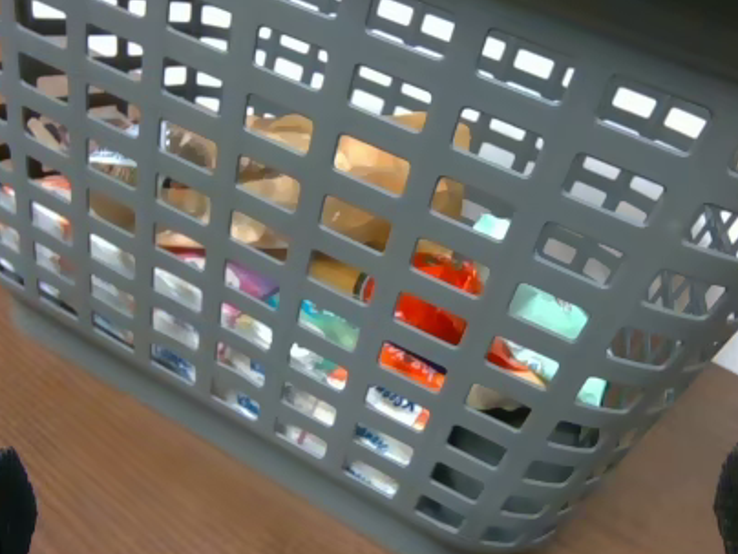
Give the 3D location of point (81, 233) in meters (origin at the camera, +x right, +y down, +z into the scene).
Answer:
(-0.130, -0.020, 0.276)

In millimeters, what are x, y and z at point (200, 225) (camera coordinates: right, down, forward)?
(-66, -20, 238)

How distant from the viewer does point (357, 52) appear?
0.178 meters

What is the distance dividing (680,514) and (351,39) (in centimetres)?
36.0

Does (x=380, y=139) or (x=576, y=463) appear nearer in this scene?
(x=380, y=139)

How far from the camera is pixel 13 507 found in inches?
3.71

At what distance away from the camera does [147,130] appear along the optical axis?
0.230 meters

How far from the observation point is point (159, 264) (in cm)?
26.0

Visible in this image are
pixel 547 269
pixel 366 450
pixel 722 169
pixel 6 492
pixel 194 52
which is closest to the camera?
pixel 6 492

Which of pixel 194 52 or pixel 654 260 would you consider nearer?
pixel 654 260

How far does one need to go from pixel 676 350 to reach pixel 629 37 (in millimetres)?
102

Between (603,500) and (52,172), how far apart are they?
358 millimetres

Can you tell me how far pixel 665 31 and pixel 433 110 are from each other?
0.214ft

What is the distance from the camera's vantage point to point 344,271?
230mm

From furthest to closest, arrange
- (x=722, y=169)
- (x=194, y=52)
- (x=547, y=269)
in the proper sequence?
1. (x=194, y=52)
2. (x=547, y=269)
3. (x=722, y=169)

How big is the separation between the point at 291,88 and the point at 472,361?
0.363 ft

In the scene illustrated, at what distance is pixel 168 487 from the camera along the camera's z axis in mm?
291

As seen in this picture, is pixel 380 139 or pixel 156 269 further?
pixel 156 269

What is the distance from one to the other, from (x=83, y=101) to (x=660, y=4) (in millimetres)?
210

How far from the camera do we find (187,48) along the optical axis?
20.5 cm

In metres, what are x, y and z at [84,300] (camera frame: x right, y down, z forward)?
(-0.139, 0.012, 0.300)

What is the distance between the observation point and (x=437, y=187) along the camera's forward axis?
0.612ft

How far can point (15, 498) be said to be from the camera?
9.5 cm
